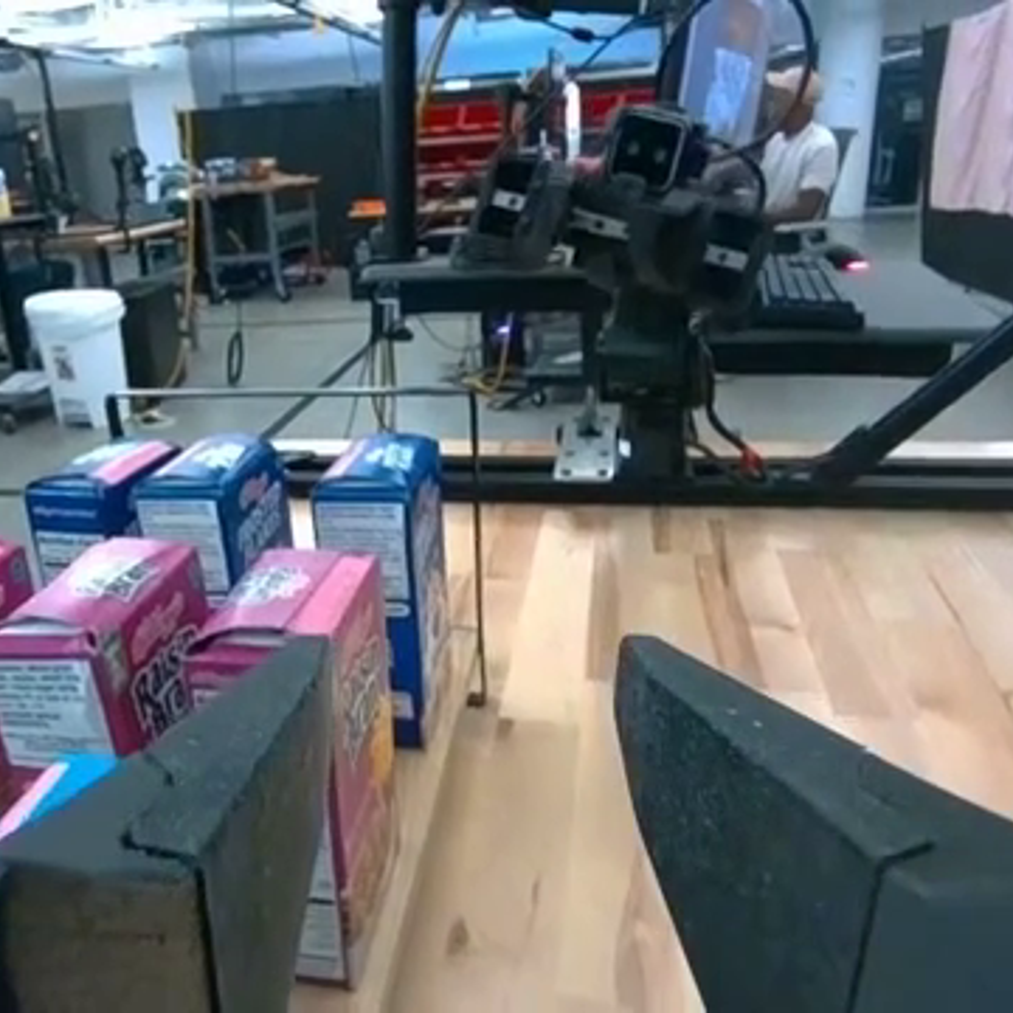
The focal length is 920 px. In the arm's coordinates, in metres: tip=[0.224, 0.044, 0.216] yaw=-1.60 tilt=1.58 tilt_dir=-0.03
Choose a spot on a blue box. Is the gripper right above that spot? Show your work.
Blue box: pixel (212, 496)
Going straight down, the gripper lands: below the picture
Error right in the picture ≈ -0.089 m
Error up in the picture ≈ 0.263 m
Picture right, in the arm's axes = (cos(yaw), sin(yaw)) = (cos(-1.60), sin(-1.60)) = (-0.029, -1.000)
Picture up, in the arm's axes = (-sin(yaw), cos(yaw)) = (1.000, -0.029)
Move = error right × picture right + error up × picture up = -0.089 × (-0.029, -1.000) + 0.263 × (1.000, -0.029) = (0.266, 0.081) m
New position = tip + move = (0.224, 0.044) + (0.266, 0.081) = (0.490, 0.125) m
Distance to move = √(0.266² + 0.081²) = 0.278 m
Lined up (within 0.02 m)? 0.278 ≥ 0.02, so no
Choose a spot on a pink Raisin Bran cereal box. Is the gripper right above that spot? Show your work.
Pink Raisin Bran cereal box: pixel (308, 592)
Going straight down, the gripper lands: below the picture
Error right in the picture ≈ -0.039 m
Error up in the picture ≈ 0.153 m
Picture right, in the arm's axes = (cos(yaw), sin(yaw)) = (cos(-1.60), sin(-1.60)) = (-0.029, -1.000)
Picture up, in the arm's axes = (-sin(yaw), cos(yaw)) = (1.000, -0.029)
Move = error right × picture right + error up × picture up = -0.039 × (-0.029, -1.000) + 0.153 × (1.000, -0.029) = (0.154, 0.035) m
New position = tip + move = (0.224, 0.044) + (0.154, 0.035) = (0.378, 0.079) m
Distance to move = √(0.154² + 0.035²) = 0.158 m
Lined up (within 0.02 m)? 0.158 ≥ 0.02, so no
